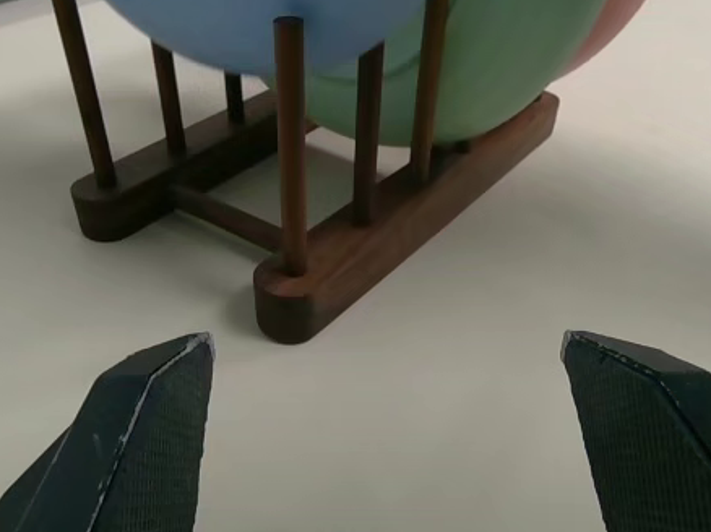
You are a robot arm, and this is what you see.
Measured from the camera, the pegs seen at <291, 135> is 7.2 in away.
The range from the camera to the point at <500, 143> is 12.0 in.
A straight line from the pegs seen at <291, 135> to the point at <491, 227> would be 4.6 in long.
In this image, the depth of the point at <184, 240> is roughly 9.9 in.
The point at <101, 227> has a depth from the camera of 9.7 in.
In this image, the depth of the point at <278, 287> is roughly 8.1 in.
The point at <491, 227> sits 10.7 in from the camera.
